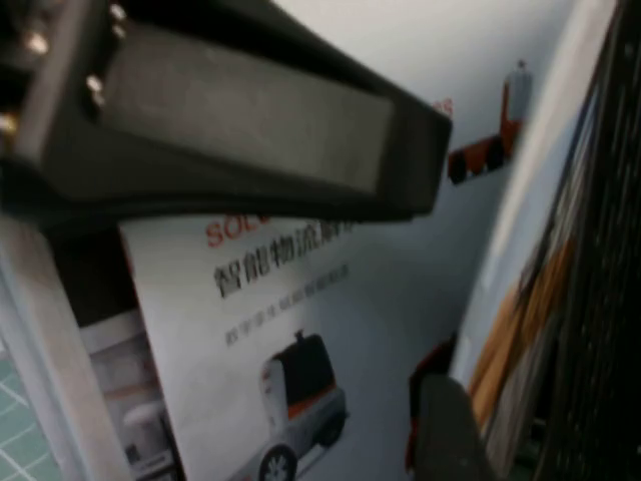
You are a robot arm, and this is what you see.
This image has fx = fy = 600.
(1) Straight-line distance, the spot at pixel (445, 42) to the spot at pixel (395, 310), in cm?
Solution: Approx. 9.5 cm
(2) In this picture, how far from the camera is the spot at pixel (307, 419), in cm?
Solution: Approx. 20.3 cm
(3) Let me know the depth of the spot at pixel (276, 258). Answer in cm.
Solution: Approx. 17.5 cm
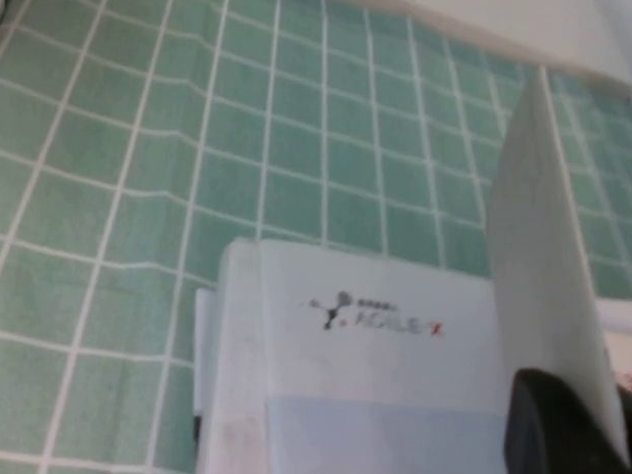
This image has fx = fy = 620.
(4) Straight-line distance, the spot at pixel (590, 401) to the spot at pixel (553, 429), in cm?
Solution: Approx. 1.2 cm
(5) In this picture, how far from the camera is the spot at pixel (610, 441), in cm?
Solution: Approx. 8.8 cm
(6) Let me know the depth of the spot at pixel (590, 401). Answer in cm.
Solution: Approx. 9.8 cm
